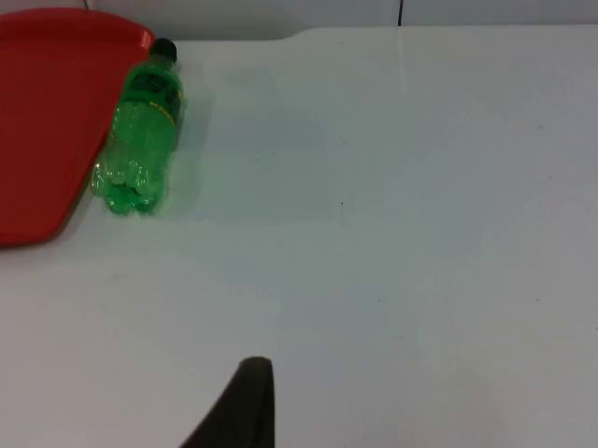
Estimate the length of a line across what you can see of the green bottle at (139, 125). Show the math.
True size ≈ 6.0 cm
Opposite edges: (113, 120), (175, 134)
Size in the image = √((175 - 113)² + (134 - 120)²) = 64 px
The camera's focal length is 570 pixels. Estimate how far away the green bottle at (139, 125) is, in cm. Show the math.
Distance = focal length × true size / size in the image = 570 × 6.0 / 64 = 53.4 cm
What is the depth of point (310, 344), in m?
0.439
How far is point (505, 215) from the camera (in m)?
0.520
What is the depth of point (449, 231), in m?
0.509
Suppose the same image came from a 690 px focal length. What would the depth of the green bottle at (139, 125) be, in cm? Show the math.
Distance = focal length × true size / size in the image = 690 × 6.0 / 64 = 64.7 cm
